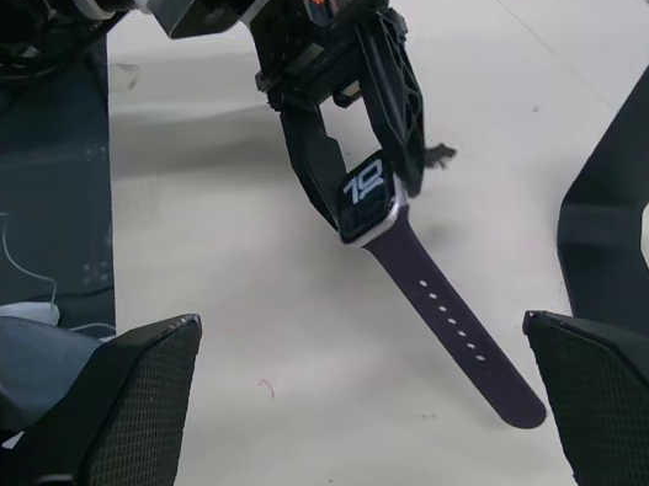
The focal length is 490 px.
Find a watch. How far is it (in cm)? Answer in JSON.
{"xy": [372, 204], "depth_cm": 18.9}
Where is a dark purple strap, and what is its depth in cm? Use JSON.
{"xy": [397, 249], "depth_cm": 18.6}
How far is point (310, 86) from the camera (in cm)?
21.5
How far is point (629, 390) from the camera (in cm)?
6.9
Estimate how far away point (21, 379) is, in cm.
33.7
